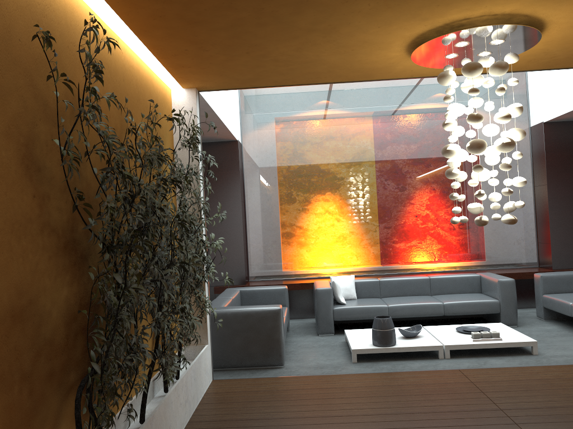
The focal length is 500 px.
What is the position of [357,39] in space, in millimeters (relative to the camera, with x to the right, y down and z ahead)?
(564, -1387, 3923)

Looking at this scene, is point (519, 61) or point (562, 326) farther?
point (562, 326)

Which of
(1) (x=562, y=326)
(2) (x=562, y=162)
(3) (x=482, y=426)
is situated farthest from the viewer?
(2) (x=562, y=162)

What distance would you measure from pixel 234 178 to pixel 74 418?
5.82 meters

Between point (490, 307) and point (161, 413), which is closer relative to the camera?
point (161, 413)

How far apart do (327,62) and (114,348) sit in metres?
3.23

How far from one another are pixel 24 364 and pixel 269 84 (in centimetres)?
362

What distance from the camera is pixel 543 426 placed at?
3576 millimetres

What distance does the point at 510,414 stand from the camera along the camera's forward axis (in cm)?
381

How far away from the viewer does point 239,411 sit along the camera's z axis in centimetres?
418

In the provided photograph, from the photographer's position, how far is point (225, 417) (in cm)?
406

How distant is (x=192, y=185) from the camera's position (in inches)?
197

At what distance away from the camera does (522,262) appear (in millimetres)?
8494

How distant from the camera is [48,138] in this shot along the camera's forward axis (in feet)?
8.26

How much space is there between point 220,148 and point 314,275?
2.70 metres

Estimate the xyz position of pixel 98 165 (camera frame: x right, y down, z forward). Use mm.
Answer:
(-1185, -312, 3122)

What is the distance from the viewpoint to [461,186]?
855cm

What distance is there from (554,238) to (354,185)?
3.33 metres

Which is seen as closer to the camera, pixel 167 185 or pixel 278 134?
pixel 167 185

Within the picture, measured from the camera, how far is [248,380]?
4998 mm

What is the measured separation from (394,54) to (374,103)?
437 cm

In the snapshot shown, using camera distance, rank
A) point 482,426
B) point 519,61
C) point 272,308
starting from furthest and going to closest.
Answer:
point 272,308
point 519,61
point 482,426

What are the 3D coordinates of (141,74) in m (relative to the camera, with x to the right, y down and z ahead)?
(-1.20, -1.16, 4.11)
